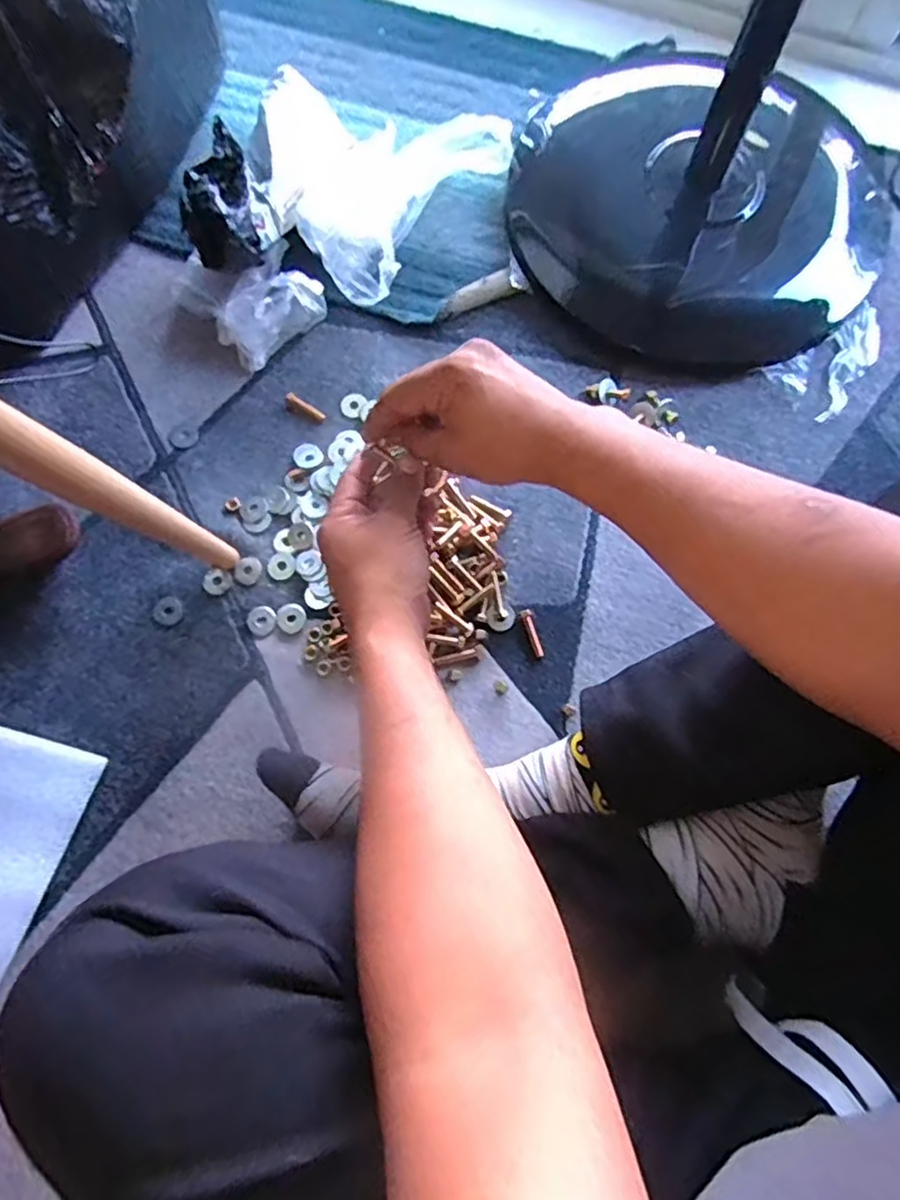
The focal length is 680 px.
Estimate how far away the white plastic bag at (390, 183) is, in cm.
65.3
